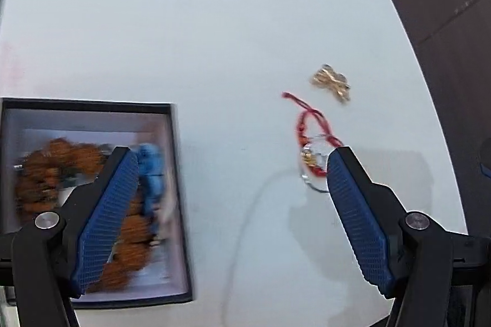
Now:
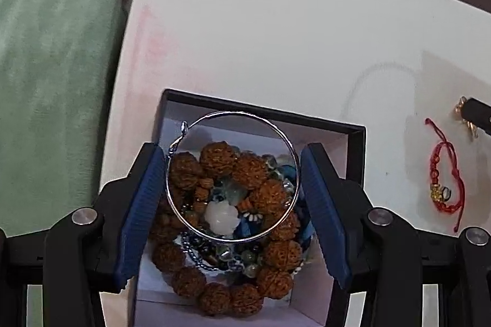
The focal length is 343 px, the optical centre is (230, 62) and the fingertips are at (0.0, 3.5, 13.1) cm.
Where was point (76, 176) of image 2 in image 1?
out of view
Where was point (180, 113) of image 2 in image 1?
[20, 117]
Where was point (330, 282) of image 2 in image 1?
[183, 254]
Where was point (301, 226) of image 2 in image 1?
[143, 201]
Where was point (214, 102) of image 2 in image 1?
[45, 102]
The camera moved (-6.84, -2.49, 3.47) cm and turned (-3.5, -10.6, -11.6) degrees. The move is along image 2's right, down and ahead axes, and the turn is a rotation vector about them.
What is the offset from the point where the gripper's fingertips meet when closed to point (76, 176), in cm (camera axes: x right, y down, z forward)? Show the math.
In image 1: out of view, so can't triangulate
Depth ≈ 17.9 cm
Right of the camera ≈ -9.0 cm
Down from the camera ≈ 6.7 cm
From the fingertips = (right, down, depth) - fingertips = (-9.0, 6.7, 17.9) - (0.0, 3.5, 13.1) = (-9.0, 3.2, 4.8) cm
Between the fingers? no
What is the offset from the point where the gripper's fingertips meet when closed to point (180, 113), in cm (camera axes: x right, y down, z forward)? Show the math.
In image 1: (20, 117)
Lens distortion: too large to triangulate
Depth ≈ 15.5 cm
Right of the camera = (x - centre x) × depth / focal length = (180 - 230) × 15.5 / 343 = -2.3 cm
Down from the camera = (y - centre y) × depth / focal length = (113 - 62) × 15.5 / 343 = 2.3 cm
From the fingertips = (right, down, depth) - fingertips = (-2.3, 2.3, 15.5) - (0.0, 3.5, 13.1) = (-2.3, -1.2, 2.4) cm
Between the fingers? no
